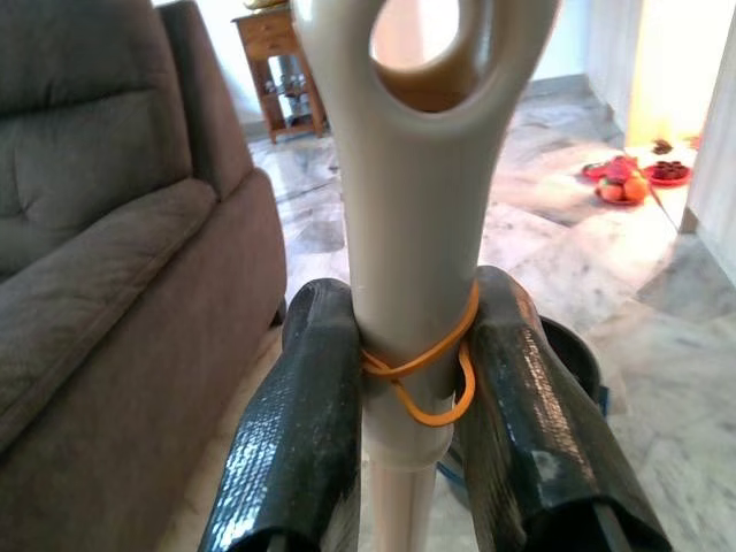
Point x=85, y=107 sits 86.4 cm from the camera.
The real-world distance between point x=412, y=275 and point x=66, y=245 is approximately 91.5 cm.
The vector from point x=205, y=277 to point x=85, y=107 has a length of 38.0 cm.
Seen from the camera, of point x=6, y=366 and point x=412, y=275 the further one is point x=6, y=366.
Point x=205, y=277 appears at a camera distance of 90.7 cm.
Depth comparison of point x=6, y=361 and point x=714, y=388: the farther is point x=714, y=388.
From the viewpoint of this photo, point x=66, y=245 is 80.8 cm away.
A string stretched from point x=714, y=388 to point x=6, y=361 would measure 120.4 cm.
